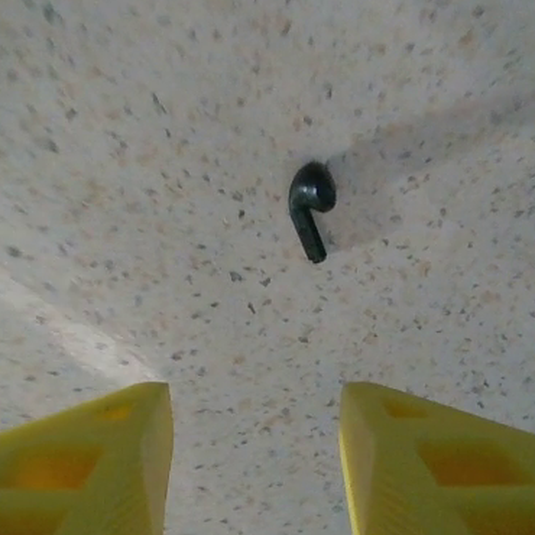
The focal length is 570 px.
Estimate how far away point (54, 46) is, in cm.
16.5
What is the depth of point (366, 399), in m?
0.080
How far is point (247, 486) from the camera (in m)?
0.202
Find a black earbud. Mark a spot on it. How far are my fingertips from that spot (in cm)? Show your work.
Where the fingertips would meet: pixel (254, 408), depth ≈ 9.3 cm
Black earbud: pixel (313, 193), depth ≈ 16.4 cm
Forward = object depth − fingertip depth = 16.4 − 9.3 = 7.1 cm
Right of the fingertips ≈ 1.8 cm
Down from the fingertips ≈ -3.6 cm
Distance = √(forward² + right² + down²) = √(7.1² + 1.8² + (-3.6)²) = 8.2 cm
